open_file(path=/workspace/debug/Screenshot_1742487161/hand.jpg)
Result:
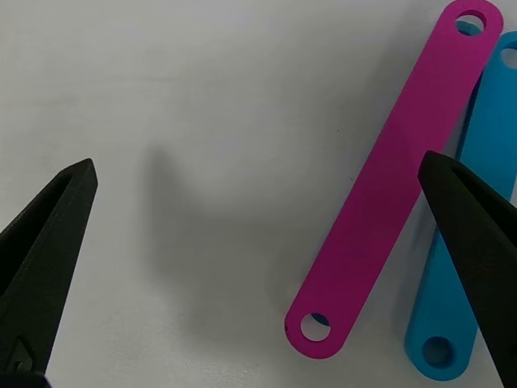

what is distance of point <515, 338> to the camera 8.9 centimeters
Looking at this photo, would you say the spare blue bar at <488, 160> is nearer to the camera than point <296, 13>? Yes
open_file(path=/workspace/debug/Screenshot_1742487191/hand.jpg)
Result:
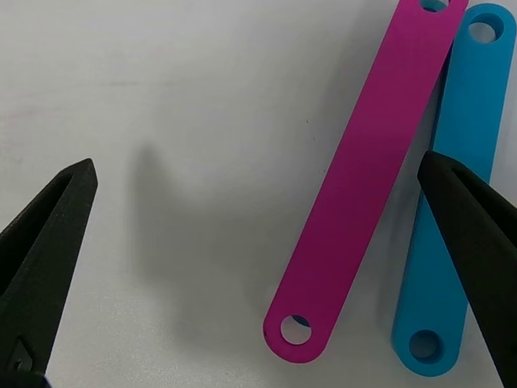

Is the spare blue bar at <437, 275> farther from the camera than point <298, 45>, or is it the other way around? Point <298, 45>
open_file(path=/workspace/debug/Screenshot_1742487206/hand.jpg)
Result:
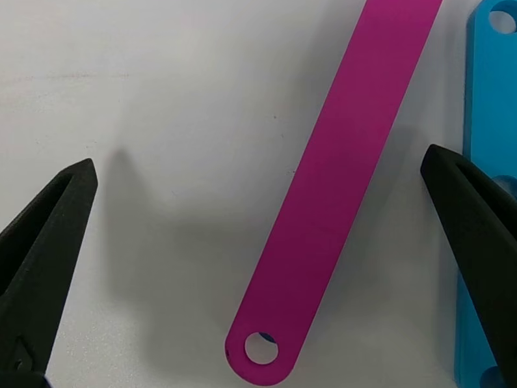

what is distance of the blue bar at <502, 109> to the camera 12.0 centimeters
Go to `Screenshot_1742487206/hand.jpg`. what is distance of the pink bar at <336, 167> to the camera 11.9 centimeters
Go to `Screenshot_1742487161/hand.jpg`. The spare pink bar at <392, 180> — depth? 14.0 centimeters
